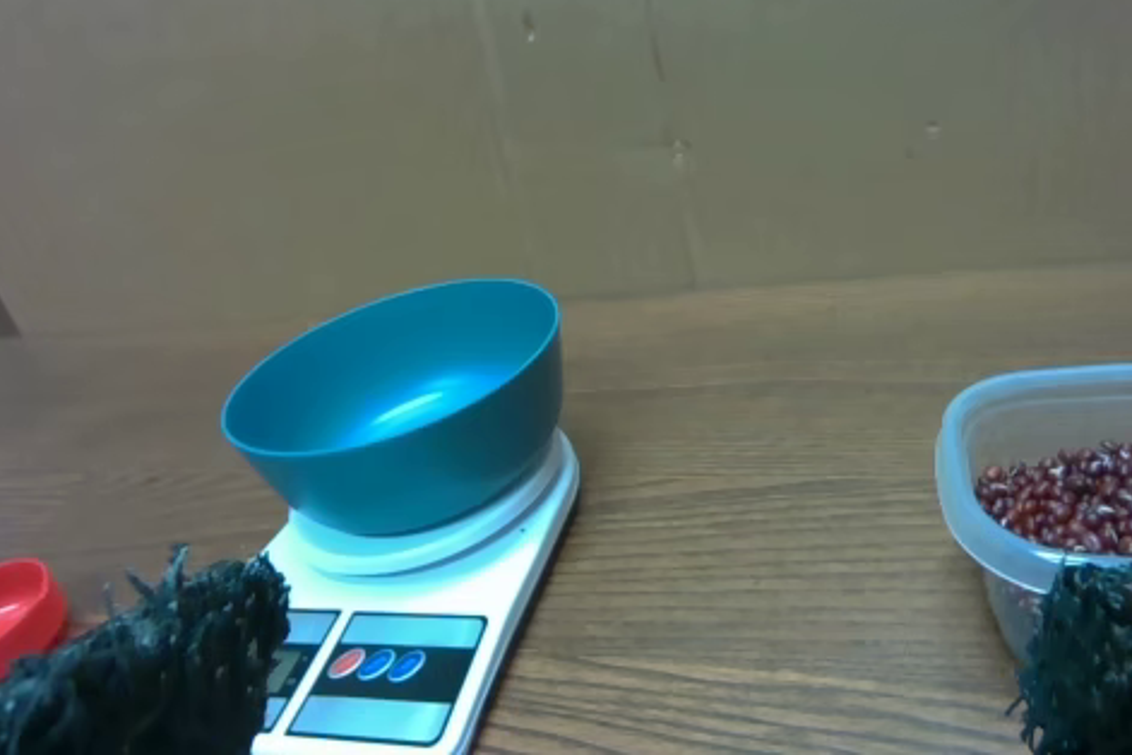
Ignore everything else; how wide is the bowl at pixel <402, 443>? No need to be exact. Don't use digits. Six inches.
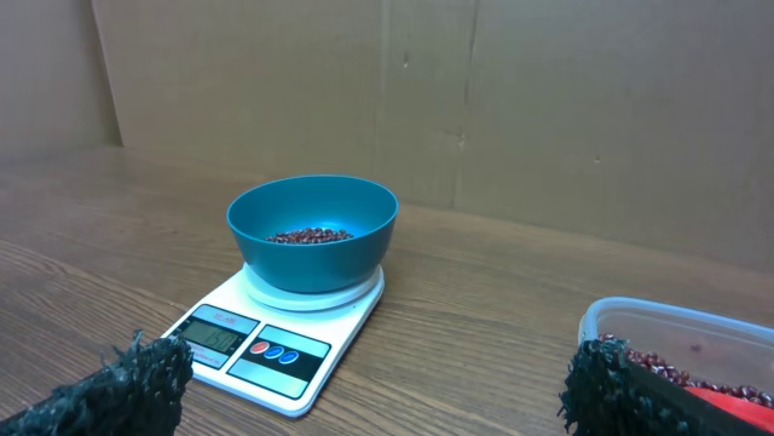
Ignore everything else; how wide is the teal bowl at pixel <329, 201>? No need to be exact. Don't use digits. Five inches.
